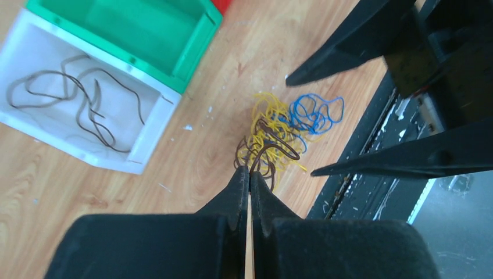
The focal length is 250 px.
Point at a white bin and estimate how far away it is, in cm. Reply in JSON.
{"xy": [40, 45], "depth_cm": 28.8}
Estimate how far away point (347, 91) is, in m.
0.398
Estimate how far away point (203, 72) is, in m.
0.369
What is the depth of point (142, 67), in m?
0.283
